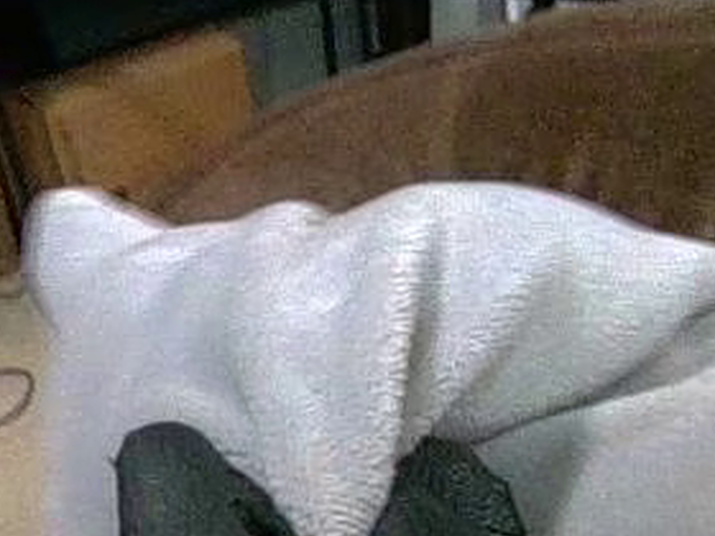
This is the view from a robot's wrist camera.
Please report the distance between the lens and the spot at (323, 350). Give it in inches. A rough figure will do.
=> Approximately 3 inches.
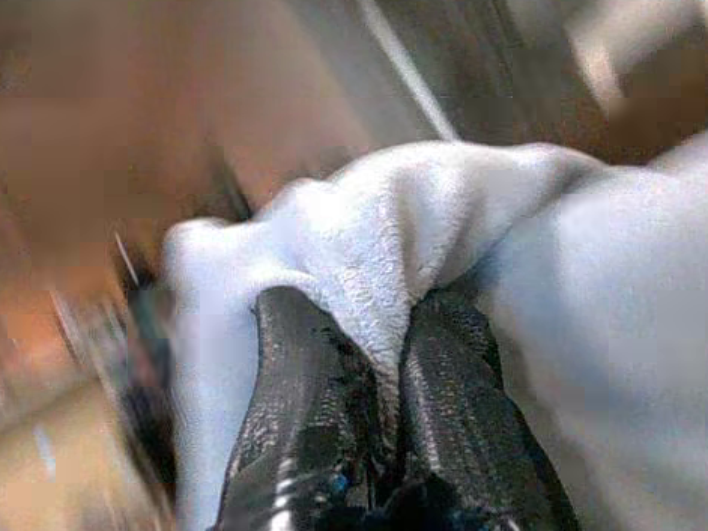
Please report the distance between the lens and the spot at (696, 245). Give it in inches. A rough figure will do.
=> Approximately 3 inches.
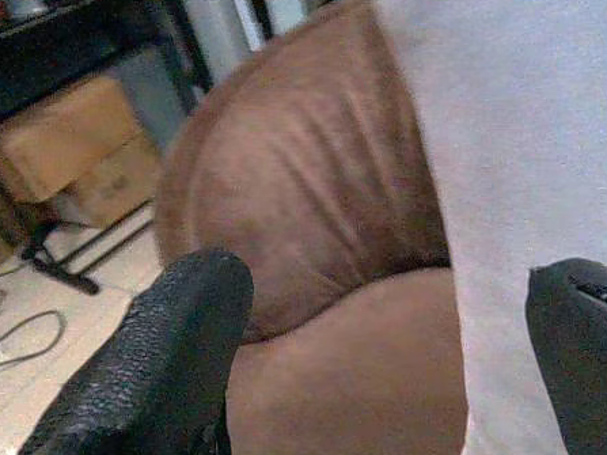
Please report the distance between the lens and the spot at (399, 235). Give it in inches. A rough figure will do.
=> Approximately 29 inches.
